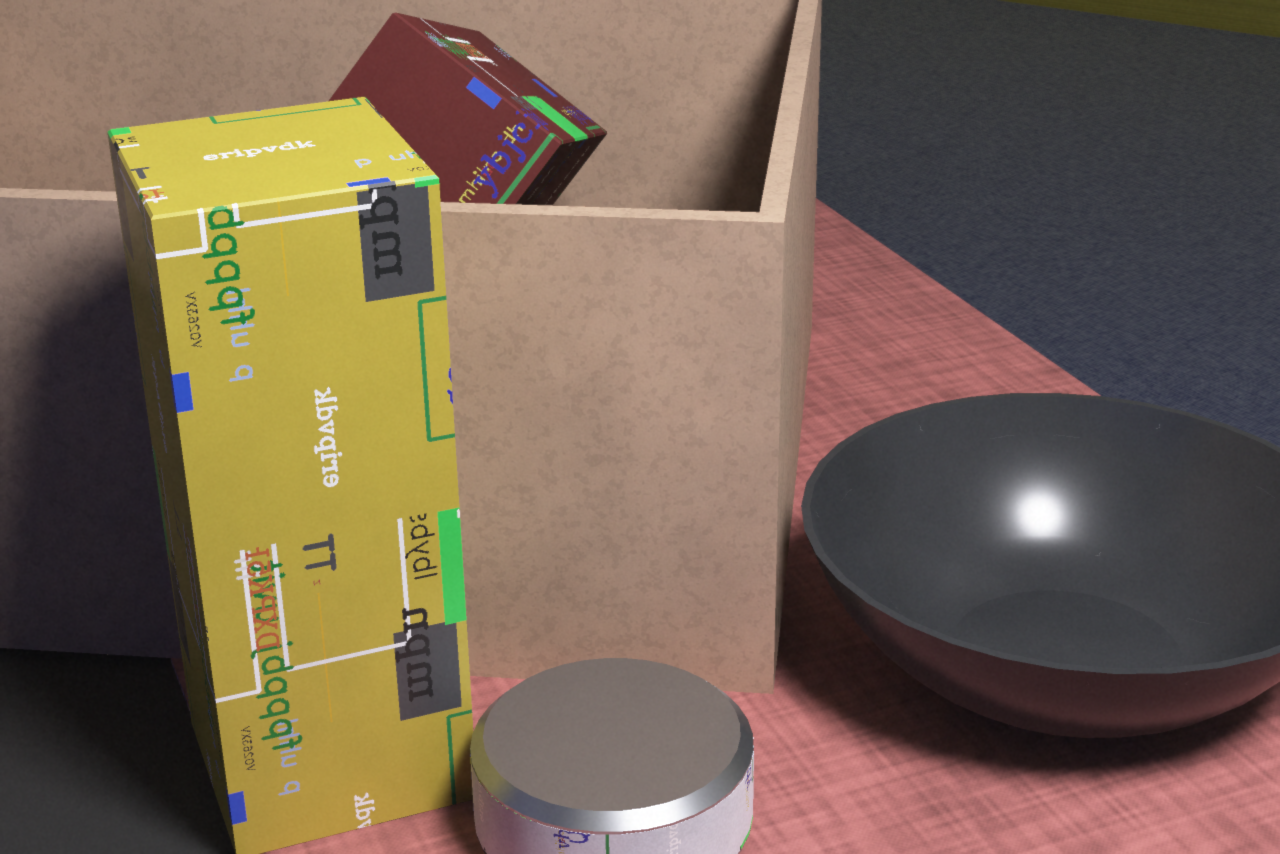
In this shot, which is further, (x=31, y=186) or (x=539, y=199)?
(x=31, y=186)

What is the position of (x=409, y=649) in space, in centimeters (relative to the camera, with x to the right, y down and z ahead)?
(-6.8, 6.6, 58.0)

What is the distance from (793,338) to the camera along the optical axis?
0.70 metres

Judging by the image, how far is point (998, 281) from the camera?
2624mm

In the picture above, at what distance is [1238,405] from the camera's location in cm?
228.8

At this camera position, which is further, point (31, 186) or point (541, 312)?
point (31, 186)

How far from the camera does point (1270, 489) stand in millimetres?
691

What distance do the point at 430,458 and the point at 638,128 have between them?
0.36m

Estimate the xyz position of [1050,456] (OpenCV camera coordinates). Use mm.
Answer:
(153, 11, 732)

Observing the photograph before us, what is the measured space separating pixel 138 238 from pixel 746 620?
0.24m

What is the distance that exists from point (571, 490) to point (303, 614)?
0.362 feet

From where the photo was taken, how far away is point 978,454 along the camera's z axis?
28.75 inches

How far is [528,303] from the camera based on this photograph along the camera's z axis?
1.992 ft

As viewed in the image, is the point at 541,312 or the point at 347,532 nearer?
the point at 347,532

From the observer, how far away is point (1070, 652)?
2.216 feet

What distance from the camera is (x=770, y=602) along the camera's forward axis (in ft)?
2.12

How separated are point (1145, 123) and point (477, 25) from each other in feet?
8.25
